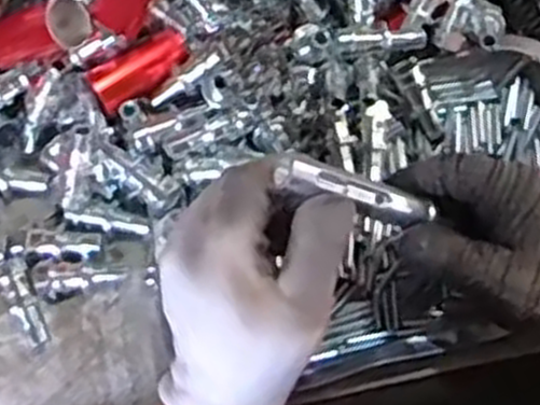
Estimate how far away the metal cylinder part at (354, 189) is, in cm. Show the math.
Opposite edges: (274, 169), (436, 214)
True span ≈ 7.9 cm
Apparent span = √((436 − 274)² + (214 − 169)²) = 168 px
Focal length ≈ 860 px
Depth = focal length × true span / apparent span = 860 × 7.9 / 168 = 40.4 cm
